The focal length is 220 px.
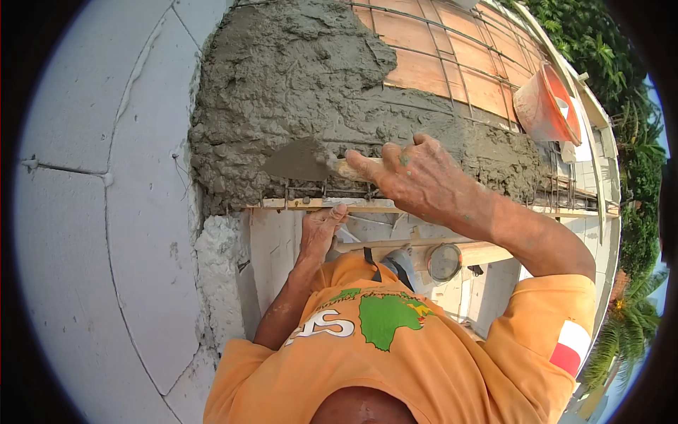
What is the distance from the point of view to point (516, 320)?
0.550 ft

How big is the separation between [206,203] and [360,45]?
1.492ft

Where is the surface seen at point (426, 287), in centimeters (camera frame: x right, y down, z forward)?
(148.1, 138.2, 361.0)

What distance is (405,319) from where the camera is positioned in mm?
234

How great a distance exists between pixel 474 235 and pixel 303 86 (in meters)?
0.369

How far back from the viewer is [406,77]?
0.392 meters

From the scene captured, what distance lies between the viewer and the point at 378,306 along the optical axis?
0.874 ft

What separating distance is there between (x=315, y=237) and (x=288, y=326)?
17.5 cm

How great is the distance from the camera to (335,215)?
1.253 ft

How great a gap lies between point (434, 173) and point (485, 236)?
8.2 cm

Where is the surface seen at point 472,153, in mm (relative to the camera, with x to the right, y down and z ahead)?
(272, -127, 396)

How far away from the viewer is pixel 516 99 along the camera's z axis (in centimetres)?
40.5

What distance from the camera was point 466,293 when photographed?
3.750 m

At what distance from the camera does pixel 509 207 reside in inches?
6.82

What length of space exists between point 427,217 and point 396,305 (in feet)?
0.435

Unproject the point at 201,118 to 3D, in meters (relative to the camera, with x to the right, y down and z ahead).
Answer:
(-0.282, -0.183, 0.323)

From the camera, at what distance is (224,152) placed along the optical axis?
33.7 cm
